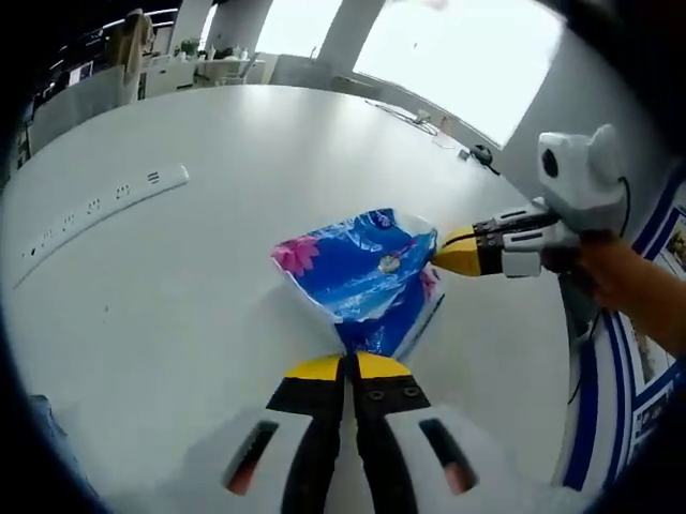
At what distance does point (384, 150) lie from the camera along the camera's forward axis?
17.34 inches

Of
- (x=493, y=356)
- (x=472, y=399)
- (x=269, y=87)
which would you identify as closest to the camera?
(x=472, y=399)

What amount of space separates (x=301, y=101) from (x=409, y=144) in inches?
13.95

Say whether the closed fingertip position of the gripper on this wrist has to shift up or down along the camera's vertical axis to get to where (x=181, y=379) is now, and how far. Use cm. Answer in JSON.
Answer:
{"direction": "down", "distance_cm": 2.0}

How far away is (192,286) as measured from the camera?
126 mm

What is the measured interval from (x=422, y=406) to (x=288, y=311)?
0.106m

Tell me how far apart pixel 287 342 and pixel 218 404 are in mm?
60

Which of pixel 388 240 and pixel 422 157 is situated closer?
pixel 388 240

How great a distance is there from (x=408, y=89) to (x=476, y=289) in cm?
225.9

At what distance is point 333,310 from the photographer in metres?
0.117

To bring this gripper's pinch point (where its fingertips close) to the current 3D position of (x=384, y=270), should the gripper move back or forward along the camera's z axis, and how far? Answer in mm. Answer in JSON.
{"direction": "forward", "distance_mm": 30}

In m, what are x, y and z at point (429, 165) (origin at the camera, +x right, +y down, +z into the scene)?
(0.196, -0.219, 0.498)

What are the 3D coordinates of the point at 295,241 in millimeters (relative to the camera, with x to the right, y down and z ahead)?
(-31, -8, 128)

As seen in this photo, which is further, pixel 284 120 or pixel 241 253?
pixel 284 120

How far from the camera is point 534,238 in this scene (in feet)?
0.399

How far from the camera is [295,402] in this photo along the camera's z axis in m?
0.069

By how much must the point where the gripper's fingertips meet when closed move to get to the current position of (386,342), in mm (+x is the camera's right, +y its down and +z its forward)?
(25, 3, 6)

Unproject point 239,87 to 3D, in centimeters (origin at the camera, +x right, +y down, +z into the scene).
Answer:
(-37.8, -57.8, 54.7)

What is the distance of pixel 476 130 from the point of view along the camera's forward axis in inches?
60.41

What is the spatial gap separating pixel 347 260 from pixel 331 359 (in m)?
0.064

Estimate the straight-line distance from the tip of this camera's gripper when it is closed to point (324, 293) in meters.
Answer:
0.031

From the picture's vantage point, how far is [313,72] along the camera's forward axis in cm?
137.4

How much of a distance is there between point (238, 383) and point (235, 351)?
0.020 m

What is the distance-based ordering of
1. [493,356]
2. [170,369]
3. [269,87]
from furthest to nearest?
[269,87] → [493,356] → [170,369]

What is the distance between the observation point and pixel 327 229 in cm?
14.8

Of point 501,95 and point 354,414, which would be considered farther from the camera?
point 501,95

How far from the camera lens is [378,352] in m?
0.124
